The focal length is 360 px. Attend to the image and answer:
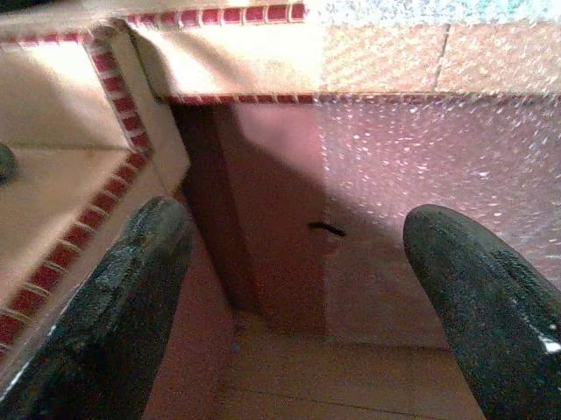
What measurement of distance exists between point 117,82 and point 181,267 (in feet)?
0.95

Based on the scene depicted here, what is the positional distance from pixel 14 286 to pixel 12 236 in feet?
0.20

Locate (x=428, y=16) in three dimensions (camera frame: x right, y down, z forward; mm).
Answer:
(104, -139, 250)

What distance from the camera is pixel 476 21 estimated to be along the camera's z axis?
24.3 centimetres

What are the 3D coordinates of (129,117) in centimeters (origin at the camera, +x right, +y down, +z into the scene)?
(-14.8, -8.9, 33.8)

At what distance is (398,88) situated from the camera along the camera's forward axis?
0.967ft

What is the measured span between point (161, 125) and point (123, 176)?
7.5cm

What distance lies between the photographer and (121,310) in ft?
0.20

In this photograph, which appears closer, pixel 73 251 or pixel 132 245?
pixel 132 245

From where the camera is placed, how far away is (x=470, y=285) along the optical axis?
2.86 inches

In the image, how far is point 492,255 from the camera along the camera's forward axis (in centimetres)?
7.1

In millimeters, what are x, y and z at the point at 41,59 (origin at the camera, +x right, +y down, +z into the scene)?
(-212, -132, 307)

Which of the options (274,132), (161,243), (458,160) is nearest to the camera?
(161,243)

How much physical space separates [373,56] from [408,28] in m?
0.03

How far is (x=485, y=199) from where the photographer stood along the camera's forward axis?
0.37m

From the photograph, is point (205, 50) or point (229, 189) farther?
point (229, 189)

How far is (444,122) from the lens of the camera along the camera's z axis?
312 mm

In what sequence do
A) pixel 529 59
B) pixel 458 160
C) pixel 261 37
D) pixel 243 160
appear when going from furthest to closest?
pixel 243 160 > pixel 458 160 > pixel 261 37 > pixel 529 59

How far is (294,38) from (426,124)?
0.460 ft

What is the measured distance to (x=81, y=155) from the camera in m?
0.37

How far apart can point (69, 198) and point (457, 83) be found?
0.35 metres

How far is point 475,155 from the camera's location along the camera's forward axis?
0.33 meters
